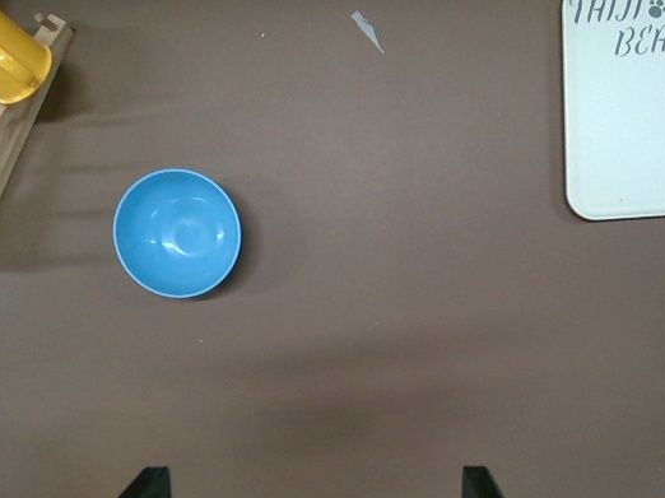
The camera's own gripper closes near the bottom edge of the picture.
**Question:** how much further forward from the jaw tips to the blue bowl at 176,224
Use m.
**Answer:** Roughly 0.394 meters.

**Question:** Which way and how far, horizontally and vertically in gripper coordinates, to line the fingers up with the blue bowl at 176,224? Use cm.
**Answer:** 18.3 centimeters to the left; 10.2 centimeters up.

